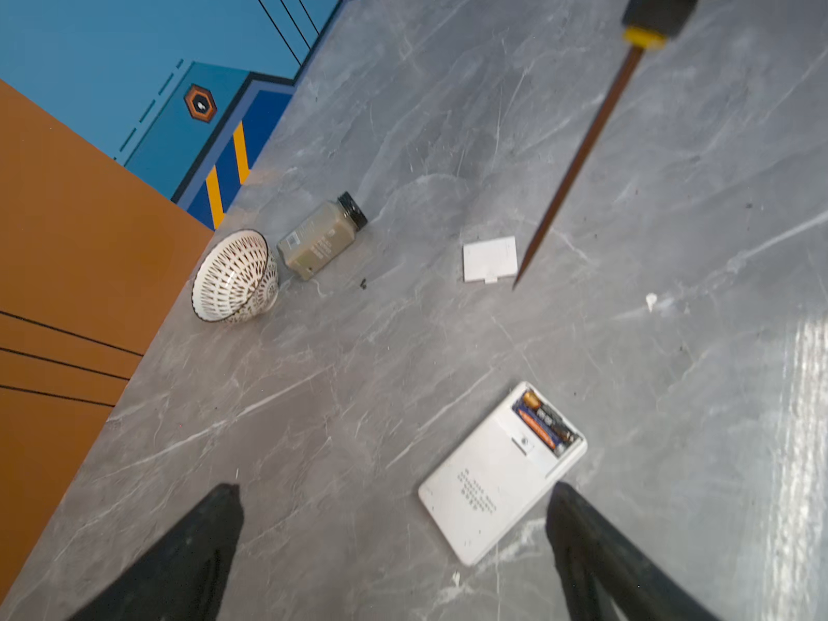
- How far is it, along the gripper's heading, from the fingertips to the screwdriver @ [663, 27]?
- around 6.7 centimetres
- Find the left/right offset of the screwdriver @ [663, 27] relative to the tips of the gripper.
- right: 8.4 centimetres
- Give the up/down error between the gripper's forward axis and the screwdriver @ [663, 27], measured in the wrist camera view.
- up: 11.1 centimetres
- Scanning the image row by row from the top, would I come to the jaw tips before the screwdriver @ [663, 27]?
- no
